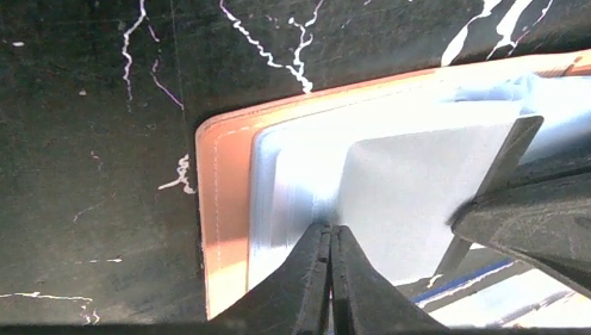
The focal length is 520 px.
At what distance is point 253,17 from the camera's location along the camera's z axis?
0.287 feet

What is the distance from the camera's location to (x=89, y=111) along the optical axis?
9.1 centimetres

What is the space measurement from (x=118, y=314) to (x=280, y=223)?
6.5cm

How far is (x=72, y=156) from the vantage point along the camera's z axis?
9.9 cm

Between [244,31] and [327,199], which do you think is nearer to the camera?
[244,31]

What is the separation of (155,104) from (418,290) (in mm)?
254

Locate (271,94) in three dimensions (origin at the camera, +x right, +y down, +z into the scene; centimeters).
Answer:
(-0.5, -1.5, 10.6)

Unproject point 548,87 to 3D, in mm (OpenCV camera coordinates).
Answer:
(69, -22, 135)

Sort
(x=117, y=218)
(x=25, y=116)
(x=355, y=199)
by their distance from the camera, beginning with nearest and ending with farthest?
(x=25, y=116), (x=117, y=218), (x=355, y=199)

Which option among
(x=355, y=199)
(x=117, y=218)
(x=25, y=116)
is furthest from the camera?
(x=355, y=199)

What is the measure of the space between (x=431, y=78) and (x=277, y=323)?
0.239ft

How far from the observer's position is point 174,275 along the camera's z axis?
0.524ft

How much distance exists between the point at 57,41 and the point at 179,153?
38 mm

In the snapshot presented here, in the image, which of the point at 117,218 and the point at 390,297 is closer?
the point at 390,297

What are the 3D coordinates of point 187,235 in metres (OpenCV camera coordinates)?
(-0.029, 0.018, 0.142)

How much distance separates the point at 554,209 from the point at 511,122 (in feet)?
0.10

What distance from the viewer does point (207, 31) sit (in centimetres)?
8.7

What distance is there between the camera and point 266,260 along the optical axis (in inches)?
6.08

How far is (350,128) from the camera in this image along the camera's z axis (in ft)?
0.40

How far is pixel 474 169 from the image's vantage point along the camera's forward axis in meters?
0.15

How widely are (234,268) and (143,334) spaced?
123 mm

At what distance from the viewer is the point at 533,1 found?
4.49 inches

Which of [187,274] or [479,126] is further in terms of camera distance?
[187,274]
